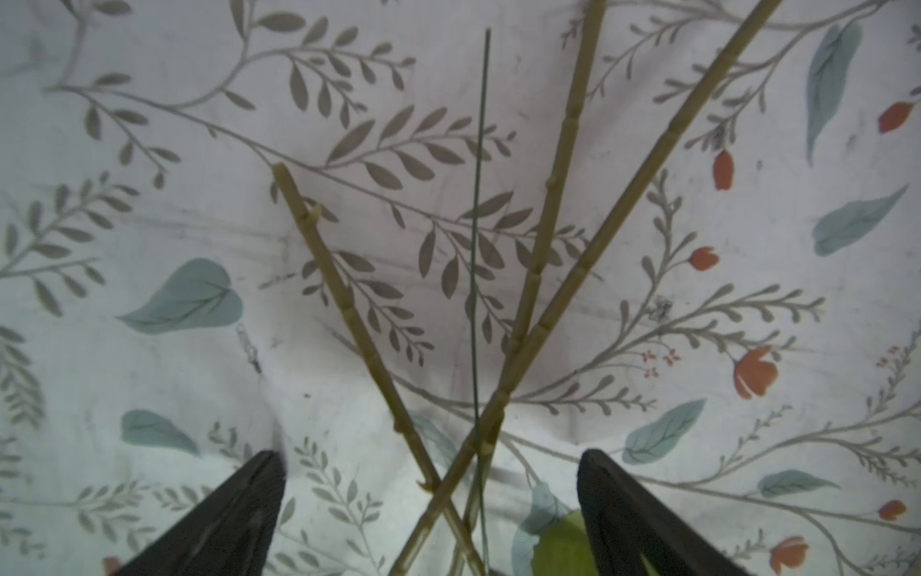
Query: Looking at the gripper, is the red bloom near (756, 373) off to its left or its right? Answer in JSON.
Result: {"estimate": "right"}
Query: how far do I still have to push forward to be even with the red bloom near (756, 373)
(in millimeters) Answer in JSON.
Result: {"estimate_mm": 14}
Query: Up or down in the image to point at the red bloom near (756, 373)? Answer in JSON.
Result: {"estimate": "up"}
